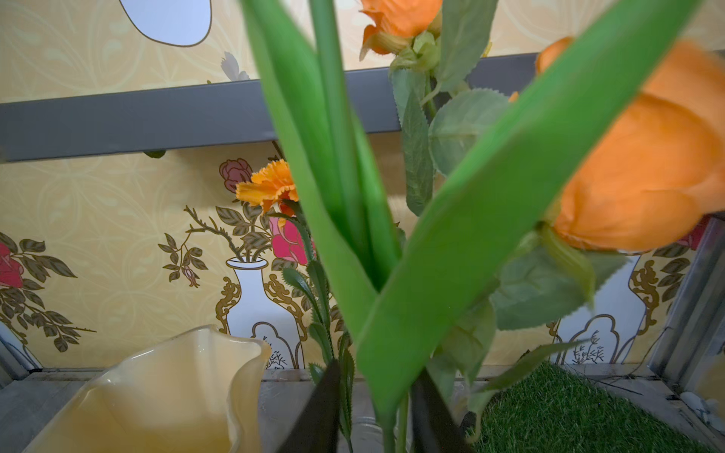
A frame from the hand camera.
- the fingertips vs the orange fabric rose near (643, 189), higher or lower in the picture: lower
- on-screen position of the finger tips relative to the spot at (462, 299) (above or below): below
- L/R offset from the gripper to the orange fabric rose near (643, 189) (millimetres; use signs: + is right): +82
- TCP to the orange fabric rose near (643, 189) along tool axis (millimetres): 12
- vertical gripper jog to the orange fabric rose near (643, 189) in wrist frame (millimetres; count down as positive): -63
